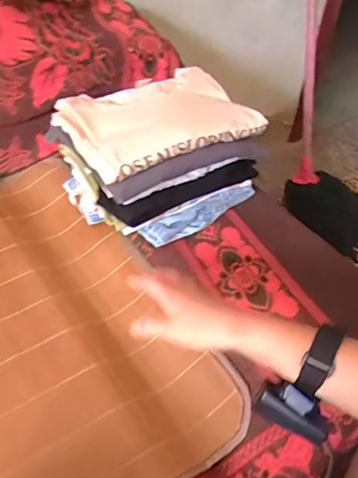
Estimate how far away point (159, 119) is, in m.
0.712
